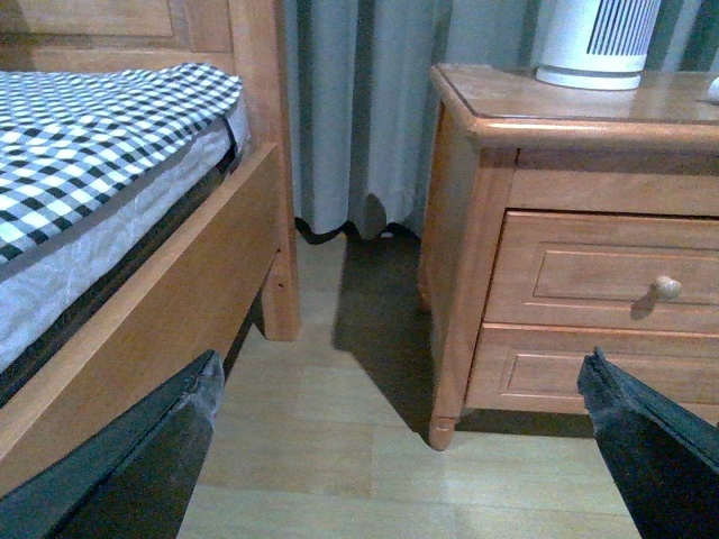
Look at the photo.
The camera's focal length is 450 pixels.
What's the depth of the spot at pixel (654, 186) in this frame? 41.6 cm
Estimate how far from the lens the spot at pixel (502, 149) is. 40.5 cm
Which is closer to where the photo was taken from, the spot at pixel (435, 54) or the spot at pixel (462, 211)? The spot at pixel (462, 211)
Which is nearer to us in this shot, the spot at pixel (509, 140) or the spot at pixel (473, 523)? The spot at pixel (509, 140)
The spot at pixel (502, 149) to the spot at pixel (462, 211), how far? 9.0 cm
